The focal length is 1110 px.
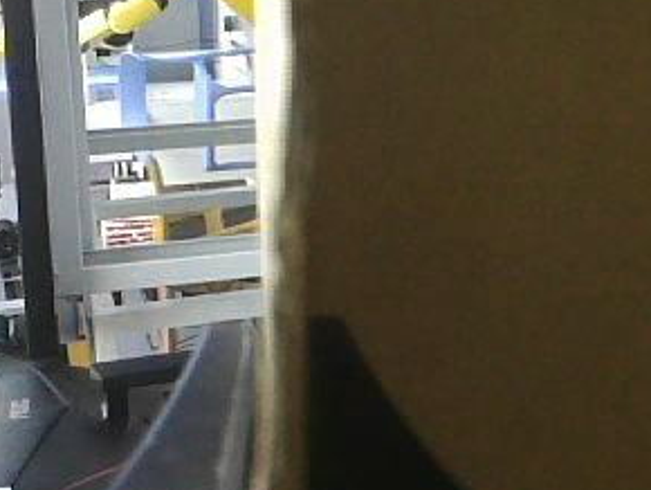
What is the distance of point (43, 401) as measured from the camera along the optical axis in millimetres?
1717

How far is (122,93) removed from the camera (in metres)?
4.243

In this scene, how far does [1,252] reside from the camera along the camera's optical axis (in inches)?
93.45

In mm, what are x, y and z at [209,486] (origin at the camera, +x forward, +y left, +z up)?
(86, 9, -18)

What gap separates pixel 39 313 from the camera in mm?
1857

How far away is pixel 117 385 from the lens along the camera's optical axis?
1.780m

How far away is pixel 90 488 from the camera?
4.938 feet

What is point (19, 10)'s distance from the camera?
1.606 meters

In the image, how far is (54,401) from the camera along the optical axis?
5.643 feet

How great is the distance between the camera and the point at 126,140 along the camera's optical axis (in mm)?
2553
